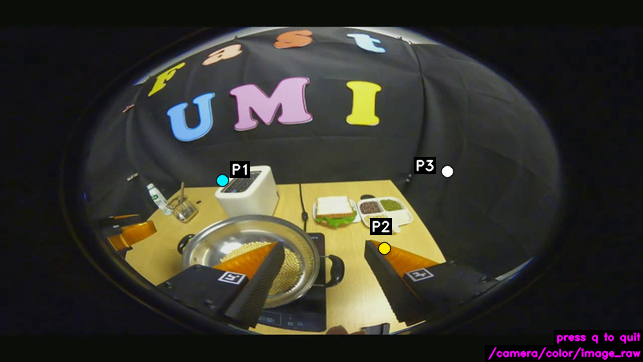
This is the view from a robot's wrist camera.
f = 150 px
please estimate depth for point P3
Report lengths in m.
approximately 0.557m

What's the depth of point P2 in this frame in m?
approximately 0.121m

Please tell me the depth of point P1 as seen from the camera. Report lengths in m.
approximately 0.735m

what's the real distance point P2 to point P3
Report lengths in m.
approximately 0.752m

